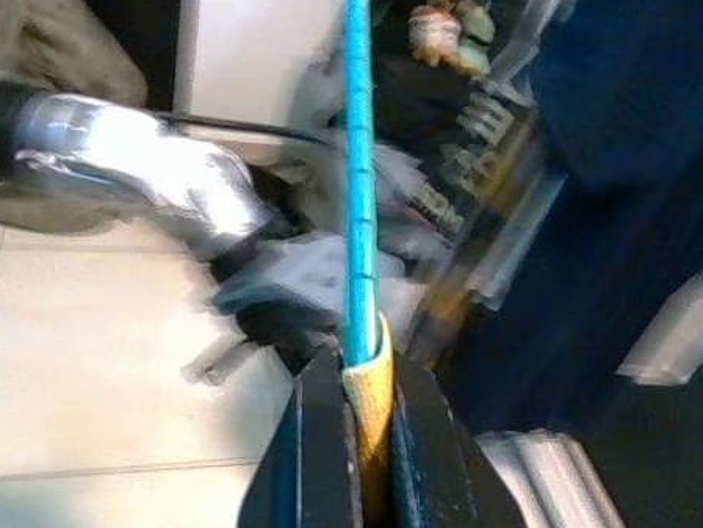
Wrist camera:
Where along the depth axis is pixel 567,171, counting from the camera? Roughly 0.53 meters.
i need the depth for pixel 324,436 Depth: 0.08 meters.
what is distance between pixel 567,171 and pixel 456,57 0.90 meters or so.
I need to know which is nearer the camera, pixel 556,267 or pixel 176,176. Pretty sure it's pixel 176,176.
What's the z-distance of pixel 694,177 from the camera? Pixel 694,177 sits about 0.60 meters away.
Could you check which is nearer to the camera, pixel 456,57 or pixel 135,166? Pixel 135,166 sits closer.
